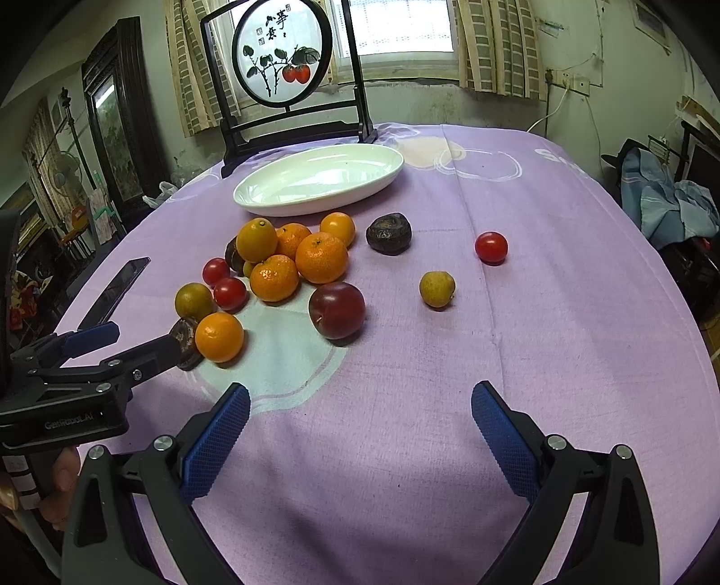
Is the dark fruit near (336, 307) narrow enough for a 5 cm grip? Yep.
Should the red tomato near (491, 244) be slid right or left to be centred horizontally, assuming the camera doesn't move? Left.
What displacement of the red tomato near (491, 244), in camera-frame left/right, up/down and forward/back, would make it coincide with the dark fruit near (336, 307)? Left by 13.0 cm, down by 5.5 cm and back by 4.1 cm.
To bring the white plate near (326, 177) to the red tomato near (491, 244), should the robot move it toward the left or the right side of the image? Right.
